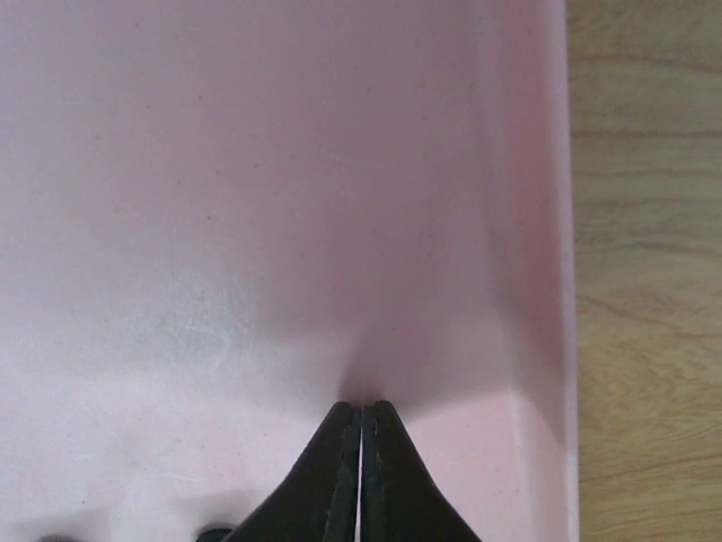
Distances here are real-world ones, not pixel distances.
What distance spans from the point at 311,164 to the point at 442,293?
0.111 ft

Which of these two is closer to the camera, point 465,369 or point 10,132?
point 10,132

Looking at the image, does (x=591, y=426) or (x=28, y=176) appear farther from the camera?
(x=591, y=426)

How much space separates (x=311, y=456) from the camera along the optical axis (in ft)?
0.212

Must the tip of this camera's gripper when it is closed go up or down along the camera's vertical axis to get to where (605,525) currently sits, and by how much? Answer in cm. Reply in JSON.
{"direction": "down", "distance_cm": 3.7}

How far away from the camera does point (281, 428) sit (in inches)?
3.95

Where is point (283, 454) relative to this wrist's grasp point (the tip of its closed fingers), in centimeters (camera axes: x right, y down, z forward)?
(-2.0, 1.0, 0.9)

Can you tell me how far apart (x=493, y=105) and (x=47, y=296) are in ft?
0.290

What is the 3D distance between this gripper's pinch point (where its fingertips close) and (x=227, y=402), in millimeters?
31

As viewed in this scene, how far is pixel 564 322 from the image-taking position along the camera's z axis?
3.41 inches

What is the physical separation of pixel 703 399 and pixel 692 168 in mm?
57

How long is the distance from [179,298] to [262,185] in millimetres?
29

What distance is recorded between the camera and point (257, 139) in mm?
71

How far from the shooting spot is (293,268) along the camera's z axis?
82mm

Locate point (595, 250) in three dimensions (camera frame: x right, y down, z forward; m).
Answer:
(0.044, -0.004, 0.082)

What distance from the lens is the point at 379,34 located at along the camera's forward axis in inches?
2.52

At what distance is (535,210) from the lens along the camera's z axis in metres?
0.076

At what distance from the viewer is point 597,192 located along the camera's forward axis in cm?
7.7

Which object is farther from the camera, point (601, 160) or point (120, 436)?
point (120, 436)

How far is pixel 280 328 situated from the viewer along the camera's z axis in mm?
88

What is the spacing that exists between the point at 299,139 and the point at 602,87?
49 mm

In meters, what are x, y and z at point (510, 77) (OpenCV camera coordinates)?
(0.022, -0.029, 0.066)

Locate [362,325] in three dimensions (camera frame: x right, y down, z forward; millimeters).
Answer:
(0, 11, 87)

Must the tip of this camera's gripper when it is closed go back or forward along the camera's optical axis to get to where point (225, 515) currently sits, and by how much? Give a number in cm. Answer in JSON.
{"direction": "forward", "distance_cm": 2.0}
